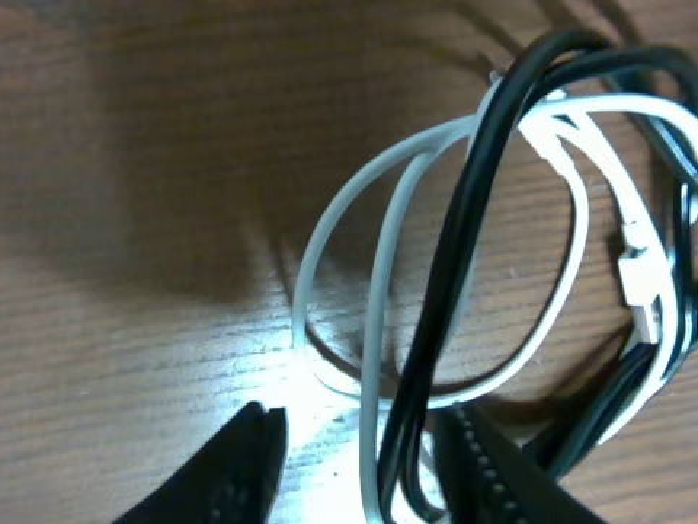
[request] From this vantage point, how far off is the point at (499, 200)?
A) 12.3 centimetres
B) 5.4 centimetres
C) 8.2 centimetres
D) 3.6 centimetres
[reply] A
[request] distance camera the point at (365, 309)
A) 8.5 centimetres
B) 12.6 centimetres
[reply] B
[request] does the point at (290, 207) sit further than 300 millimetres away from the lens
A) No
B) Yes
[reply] A
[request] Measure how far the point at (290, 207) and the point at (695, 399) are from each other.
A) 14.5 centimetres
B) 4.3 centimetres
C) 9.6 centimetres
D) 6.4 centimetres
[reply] A
